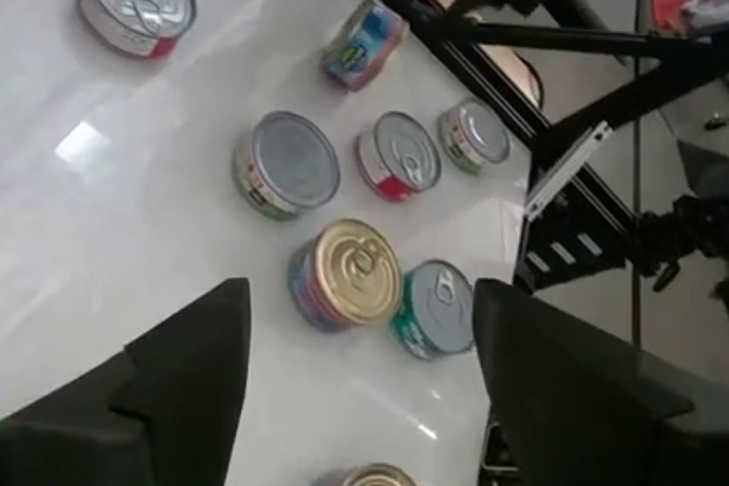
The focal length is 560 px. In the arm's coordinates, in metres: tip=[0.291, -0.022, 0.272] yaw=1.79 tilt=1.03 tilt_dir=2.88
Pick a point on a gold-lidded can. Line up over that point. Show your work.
Gold-lidded can: at (358, 269)
Spot straight below the gripper: (16, 453)
Gap right in the picture ≈ 0.206 m
Gap up in the picture ≈ 0.145 m
Picture right, in the arm's axes = (cos(yaw), sin(yaw)) = (cos(1.79), sin(1.79)) = (-0.217, 0.976)
Picture up, in the arm's axes = (-sin(yaw), cos(yaw)) = (-0.976, -0.217)
Move = gap right · picture right + gap up · picture up = 0.206 · (-0.217, 0.976) + 0.145 · (-0.976, -0.217) = (-0.186, 0.170) m
Goal = tip + move = (0.291, -0.022) + (-0.186, 0.170) = (0.105, 0.148) m
Distance to move = √((-0.186)² + 0.170²) = 0.252 m
Lined up before moving (within 0.02 m)? 0.252 ≥ 0.02, so no
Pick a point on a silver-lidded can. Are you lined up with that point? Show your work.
Silver-lidded can: at (285, 157)
Spot straight below the gripper: (16, 453)
Gap right in the picture ≈ 0.139 m
Gap up in the picture ≈ 0.227 m
Picture right, in the arm's axes = (cos(yaw), sin(yaw)) = (cos(1.79), sin(1.79)) = (-0.217, 0.976)
Picture up, in the arm's axes = (-sin(yaw), cos(yaw)) = (-0.976, -0.217)
Move = gap right · picture right + gap up · picture up = 0.139 · (-0.217, 0.976) + 0.227 · (-0.976, -0.217) = (-0.252, 0.086) m
Goal = tip + move = (0.291, -0.022) + (-0.252, 0.086) = (0.039, 0.064) m
Distance to move = √((-0.252)² + 0.086²) = 0.266 m
Lined up (within 0.02 m)? 0.266 ≥ 0.02, so no
